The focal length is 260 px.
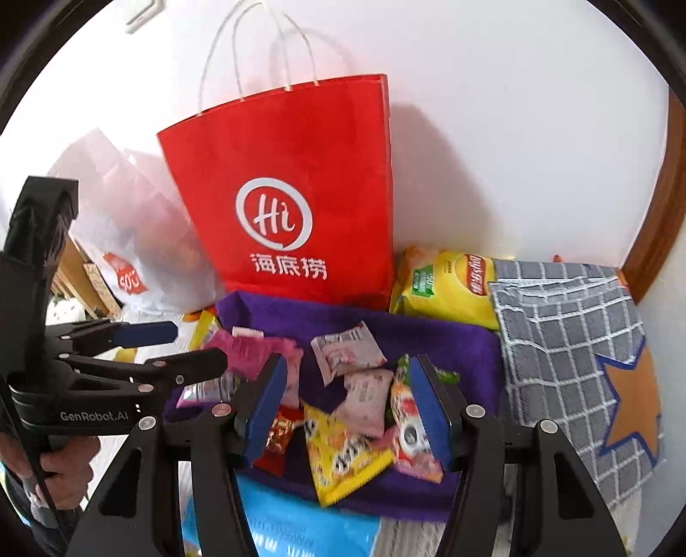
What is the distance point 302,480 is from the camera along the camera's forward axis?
7.78 inches

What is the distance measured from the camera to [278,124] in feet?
0.563

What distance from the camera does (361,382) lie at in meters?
0.259

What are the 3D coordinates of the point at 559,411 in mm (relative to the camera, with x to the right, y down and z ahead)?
(219, 125, 186)

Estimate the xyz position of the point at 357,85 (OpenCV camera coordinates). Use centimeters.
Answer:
(0.7, -13.8, 13.8)

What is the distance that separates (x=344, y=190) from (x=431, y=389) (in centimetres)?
17.1

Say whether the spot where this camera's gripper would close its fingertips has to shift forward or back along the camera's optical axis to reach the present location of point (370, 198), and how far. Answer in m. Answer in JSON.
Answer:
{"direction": "forward", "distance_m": 0.078}

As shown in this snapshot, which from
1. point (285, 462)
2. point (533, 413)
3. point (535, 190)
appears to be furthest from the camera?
point (535, 190)

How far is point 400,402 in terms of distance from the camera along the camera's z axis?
0.628 feet

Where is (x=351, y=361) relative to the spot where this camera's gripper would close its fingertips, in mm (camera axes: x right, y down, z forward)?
(3, 37, 141)

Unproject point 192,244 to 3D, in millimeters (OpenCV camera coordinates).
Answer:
(-221, -67, 326)

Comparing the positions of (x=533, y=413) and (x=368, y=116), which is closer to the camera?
(x=368, y=116)

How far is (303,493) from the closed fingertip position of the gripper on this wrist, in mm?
137

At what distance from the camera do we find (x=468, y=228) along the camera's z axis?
335 mm

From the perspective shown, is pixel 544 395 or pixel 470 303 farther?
pixel 470 303

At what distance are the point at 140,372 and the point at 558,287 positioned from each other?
416mm

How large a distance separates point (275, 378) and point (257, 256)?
0.722 ft

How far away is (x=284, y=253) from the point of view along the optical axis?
0.913 feet

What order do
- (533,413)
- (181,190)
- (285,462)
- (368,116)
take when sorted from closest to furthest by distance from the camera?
(368,116)
(533,413)
(285,462)
(181,190)

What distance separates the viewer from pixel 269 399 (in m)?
0.090

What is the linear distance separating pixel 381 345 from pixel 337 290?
0.081 metres

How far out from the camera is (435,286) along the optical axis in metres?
0.308

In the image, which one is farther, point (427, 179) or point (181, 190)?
point (427, 179)

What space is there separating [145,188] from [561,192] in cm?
56.5

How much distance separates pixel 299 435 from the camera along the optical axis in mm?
231

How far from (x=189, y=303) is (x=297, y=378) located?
0.217m

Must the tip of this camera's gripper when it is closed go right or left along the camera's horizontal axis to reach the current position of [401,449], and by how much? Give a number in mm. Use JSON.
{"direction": "right", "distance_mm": 41}
